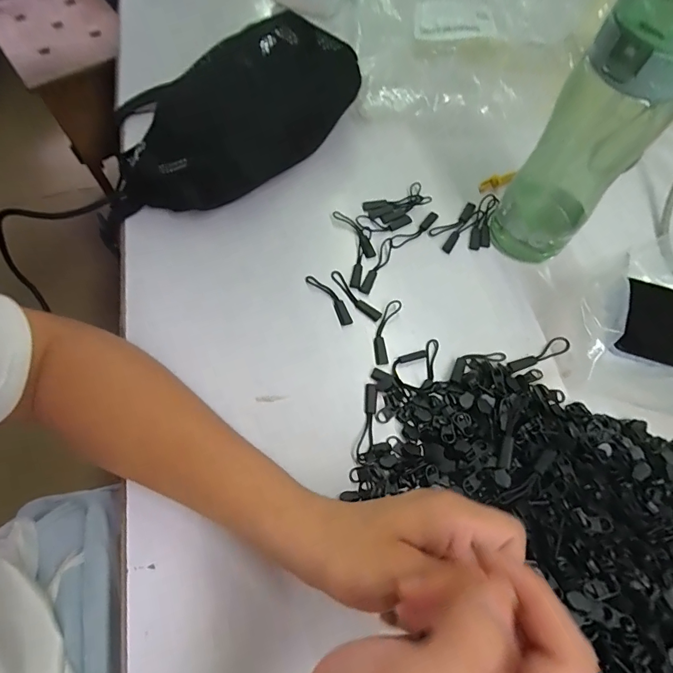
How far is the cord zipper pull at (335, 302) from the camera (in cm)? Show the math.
Edge pixels: (309, 275), (350, 325)
Actual size ≈ 5.6 cm
Size in pixels = sqrt((350 - 309)^2 + (325 - 275)^2) = 65 px
Focal length ≈ 420 px
Distance = focal length * actual size / size in pixels = 420 * 5.6 / 65 = 36.2 cm
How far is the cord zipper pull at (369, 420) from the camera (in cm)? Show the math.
Edge pixels: (373, 383), (363, 456)
Actual size ≈ 5.6 cm
Size in pixels = sqrt((373 - 363)^2 + (456 - 383)^2) = 74 px
Distance = focal length * actual size / size in pixels = 420 * 5.6 / 74 = 31.8 cm
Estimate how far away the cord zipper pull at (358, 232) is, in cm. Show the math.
Edge pixels: (337, 211), (372, 258)
Actual size ≈ 5.5 cm
Size in pixels = sqrt((372 - 337)^2 + (258 - 211)^2) = 59 px
Distance = focal length * actual size / size in pixels = 420 * 5.5 / 59 = 39.2 cm
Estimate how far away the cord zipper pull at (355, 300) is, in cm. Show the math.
Edge pixels: (331, 273), (378, 320)
Actual size ≈ 5.9 cm
Size in pixels = sqrt((378 - 331)^2 + (320 - 273)^2) = 66 px
Distance = focal length * actual size / size in pixels = 420 * 5.9 / 66 = 37.5 cm
